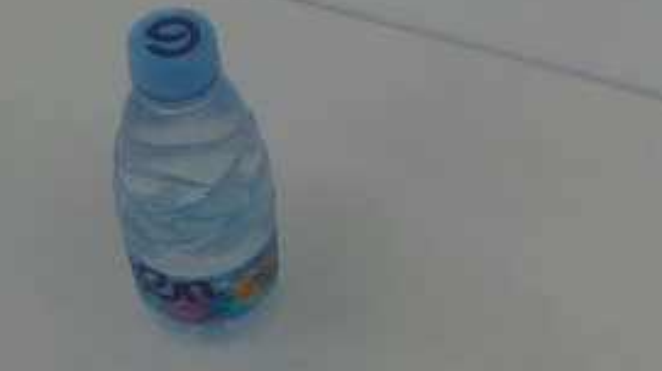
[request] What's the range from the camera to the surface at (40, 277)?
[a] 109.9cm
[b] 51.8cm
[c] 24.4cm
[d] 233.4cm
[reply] [b] 51.8cm
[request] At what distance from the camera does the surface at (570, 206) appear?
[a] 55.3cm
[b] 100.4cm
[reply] [a] 55.3cm
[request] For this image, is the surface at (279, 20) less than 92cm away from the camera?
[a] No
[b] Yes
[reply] [b] Yes
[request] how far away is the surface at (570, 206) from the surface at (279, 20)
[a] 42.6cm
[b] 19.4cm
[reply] [b] 19.4cm
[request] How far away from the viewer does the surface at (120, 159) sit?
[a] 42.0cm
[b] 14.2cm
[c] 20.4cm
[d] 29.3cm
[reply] [a] 42.0cm
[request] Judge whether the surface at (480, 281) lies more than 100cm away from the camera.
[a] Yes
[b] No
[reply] [b] No
